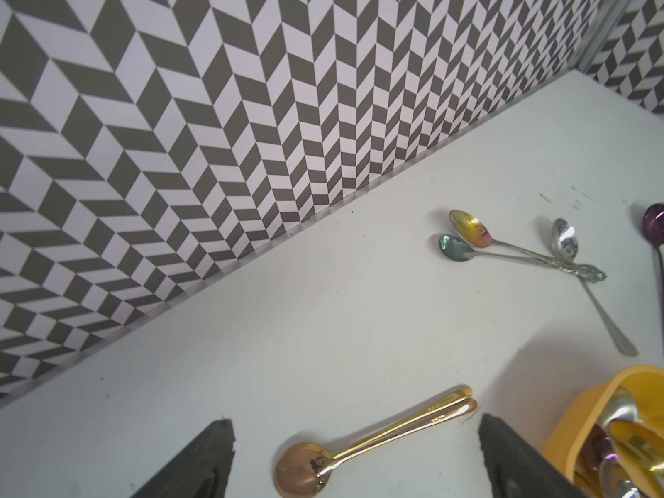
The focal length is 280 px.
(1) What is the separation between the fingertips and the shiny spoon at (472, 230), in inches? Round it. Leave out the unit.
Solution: 13
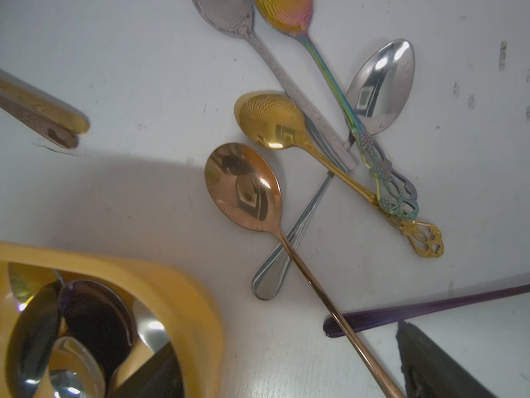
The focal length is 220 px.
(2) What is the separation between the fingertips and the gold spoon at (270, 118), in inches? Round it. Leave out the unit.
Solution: 5
